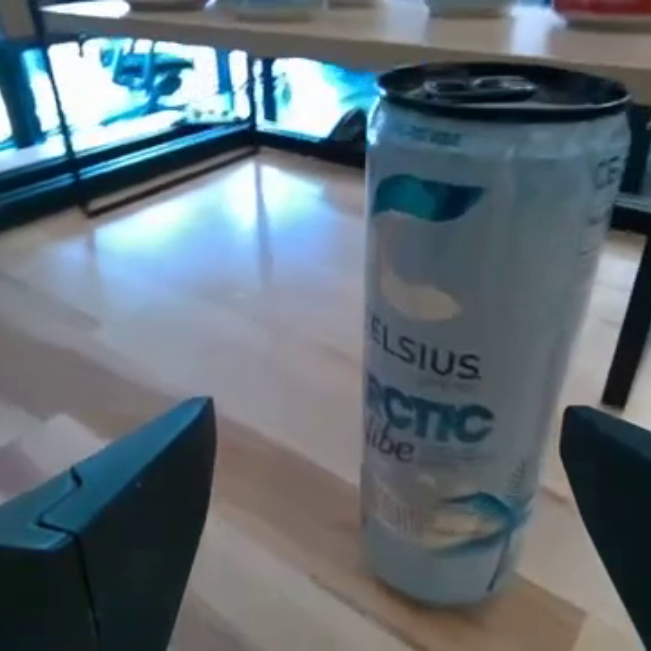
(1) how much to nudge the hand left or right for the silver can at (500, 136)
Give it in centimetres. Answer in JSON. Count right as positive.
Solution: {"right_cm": 2}
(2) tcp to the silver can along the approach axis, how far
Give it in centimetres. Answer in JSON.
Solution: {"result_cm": 2}
